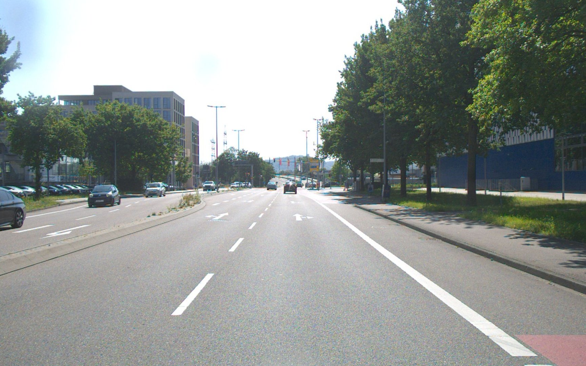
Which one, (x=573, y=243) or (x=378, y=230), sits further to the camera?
(x=378, y=230)

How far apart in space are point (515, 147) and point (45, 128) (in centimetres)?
4716

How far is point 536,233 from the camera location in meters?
14.7

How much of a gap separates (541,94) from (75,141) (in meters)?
39.2

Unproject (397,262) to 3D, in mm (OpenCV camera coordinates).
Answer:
(2071, 1504, 10813)

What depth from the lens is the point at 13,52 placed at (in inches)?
1259

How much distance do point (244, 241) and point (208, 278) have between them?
5587 mm

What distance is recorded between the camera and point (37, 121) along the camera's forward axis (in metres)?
48.2

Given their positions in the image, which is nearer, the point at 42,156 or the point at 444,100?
the point at 444,100

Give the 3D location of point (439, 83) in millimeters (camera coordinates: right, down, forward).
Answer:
(7987, -5191, 29786)

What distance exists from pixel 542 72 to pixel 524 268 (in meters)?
11.2

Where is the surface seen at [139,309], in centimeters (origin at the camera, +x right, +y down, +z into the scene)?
(-187, 146, 673)

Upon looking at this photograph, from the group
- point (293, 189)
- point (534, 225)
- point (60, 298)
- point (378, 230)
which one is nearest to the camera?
point (60, 298)

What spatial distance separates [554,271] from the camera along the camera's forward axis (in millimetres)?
8997

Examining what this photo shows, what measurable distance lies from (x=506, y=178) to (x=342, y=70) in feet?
78.6

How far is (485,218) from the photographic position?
19.5 metres

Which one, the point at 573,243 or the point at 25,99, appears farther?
the point at 25,99

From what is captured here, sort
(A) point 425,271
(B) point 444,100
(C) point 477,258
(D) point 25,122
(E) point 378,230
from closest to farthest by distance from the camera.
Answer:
(A) point 425,271 < (C) point 477,258 < (E) point 378,230 < (B) point 444,100 < (D) point 25,122

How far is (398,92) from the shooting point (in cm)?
3260

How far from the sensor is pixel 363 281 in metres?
8.75

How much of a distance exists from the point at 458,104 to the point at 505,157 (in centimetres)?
3166

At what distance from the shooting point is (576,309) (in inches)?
266

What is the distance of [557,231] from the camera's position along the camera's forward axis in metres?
14.4
